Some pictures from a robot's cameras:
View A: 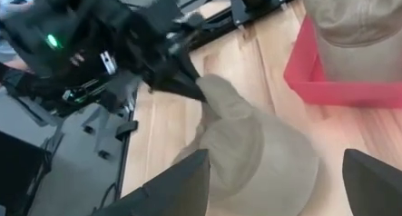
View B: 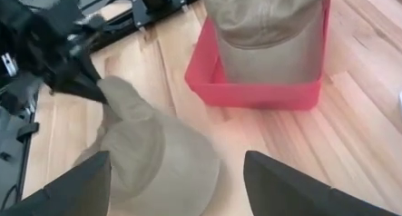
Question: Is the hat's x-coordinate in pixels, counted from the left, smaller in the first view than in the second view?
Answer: no

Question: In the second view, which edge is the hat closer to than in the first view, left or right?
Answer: left

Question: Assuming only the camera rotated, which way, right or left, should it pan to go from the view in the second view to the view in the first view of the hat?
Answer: left

